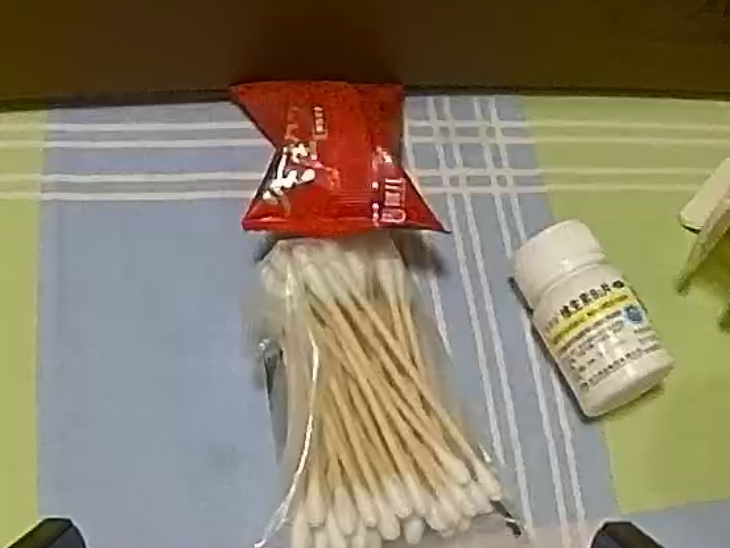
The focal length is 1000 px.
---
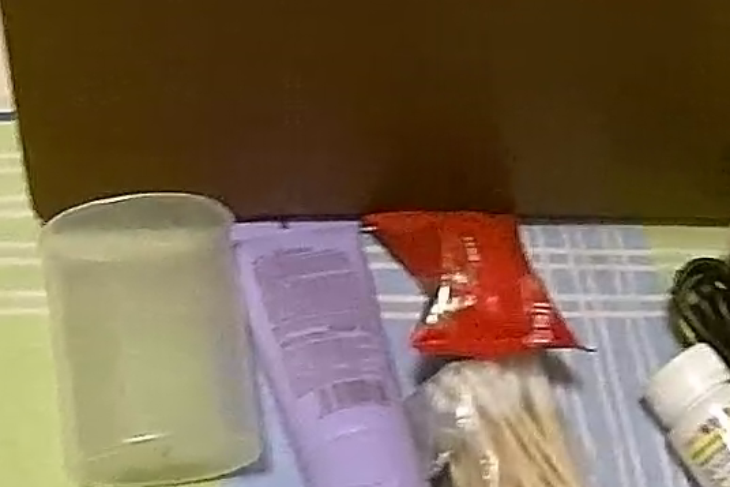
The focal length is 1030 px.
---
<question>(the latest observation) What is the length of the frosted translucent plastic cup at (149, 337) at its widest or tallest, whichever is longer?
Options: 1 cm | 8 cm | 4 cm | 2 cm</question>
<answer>8 cm</answer>
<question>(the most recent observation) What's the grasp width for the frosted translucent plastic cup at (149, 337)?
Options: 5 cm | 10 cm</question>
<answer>5 cm</answer>
